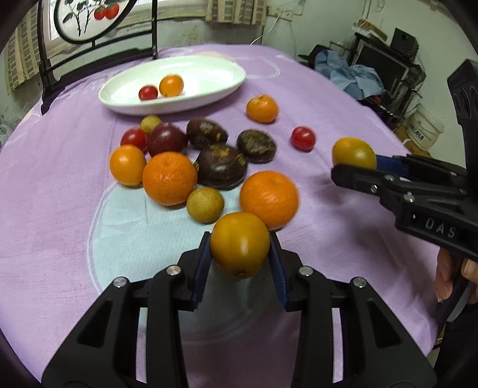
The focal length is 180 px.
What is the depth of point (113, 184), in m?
0.15
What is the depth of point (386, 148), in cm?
24.2
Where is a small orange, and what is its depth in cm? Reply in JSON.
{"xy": [127, 161], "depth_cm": 13.4}
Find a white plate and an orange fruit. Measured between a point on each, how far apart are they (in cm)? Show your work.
White plate: pixel (209, 78), depth ≈ 30.0 cm
Orange fruit: pixel (269, 195), depth ≈ 12.1 cm
Offset across the image ≈ 22.6 cm
Depth offset = 30.0 - 12.1 = 17.9 cm
Total distance = sqrt(offset across the image^2 + depth offset^2) = sqrt(22.6^2 + 17.9^2) = 28.8 cm
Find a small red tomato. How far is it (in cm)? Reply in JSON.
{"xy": [302, 139], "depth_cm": 19.6}
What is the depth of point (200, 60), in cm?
32.3
